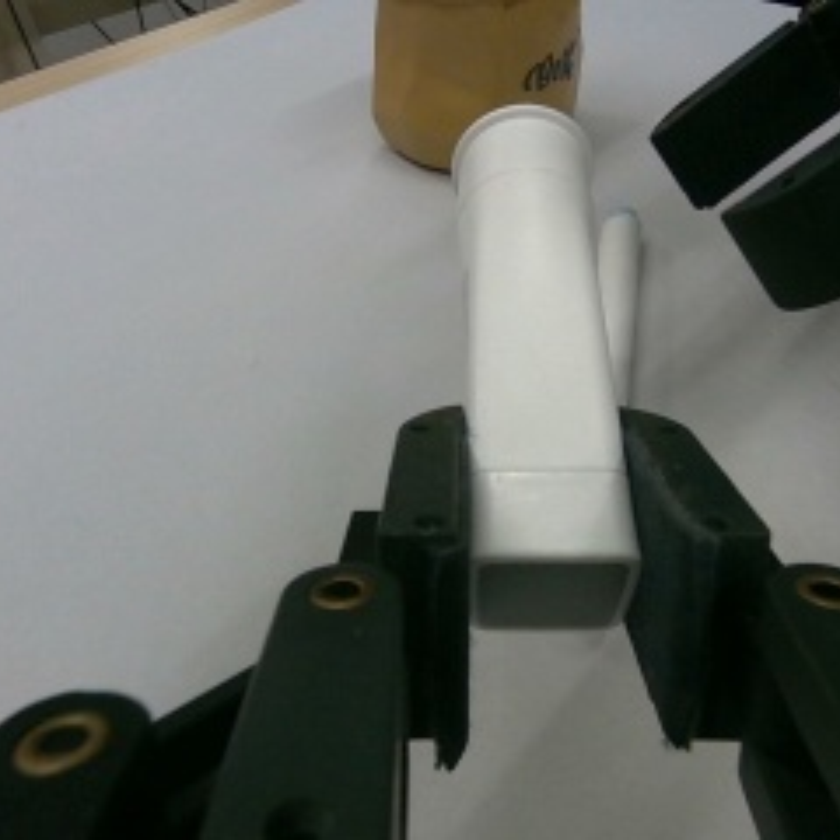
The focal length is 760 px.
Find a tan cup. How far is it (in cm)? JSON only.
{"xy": [474, 57], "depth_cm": 25.9}
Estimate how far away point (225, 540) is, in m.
0.18
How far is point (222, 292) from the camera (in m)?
0.25
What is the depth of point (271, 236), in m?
0.27
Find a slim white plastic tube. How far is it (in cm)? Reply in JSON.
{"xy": [554, 554], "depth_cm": 7.9}
